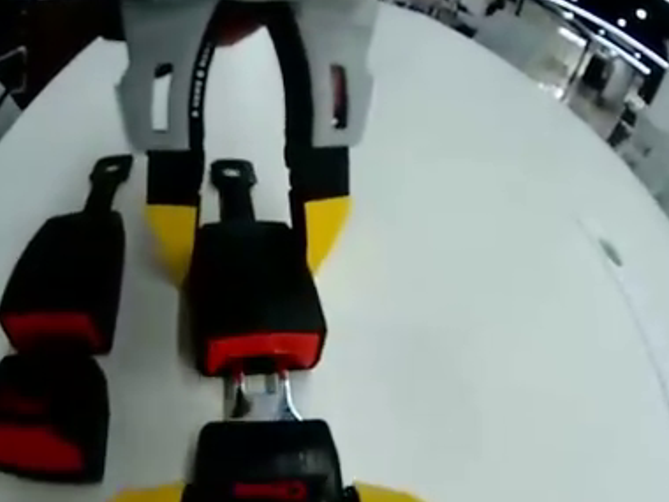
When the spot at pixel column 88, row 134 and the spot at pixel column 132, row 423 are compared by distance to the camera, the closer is the spot at pixel column 132, row 423.
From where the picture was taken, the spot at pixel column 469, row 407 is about 0.165 m away.
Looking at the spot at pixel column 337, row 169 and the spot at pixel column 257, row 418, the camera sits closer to the spot at pixel column 257, row 418.
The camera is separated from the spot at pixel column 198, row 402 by 0.133 m.
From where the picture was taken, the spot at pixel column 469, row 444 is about 0.151 m away.
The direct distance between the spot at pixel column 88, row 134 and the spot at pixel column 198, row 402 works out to 0.245 m.
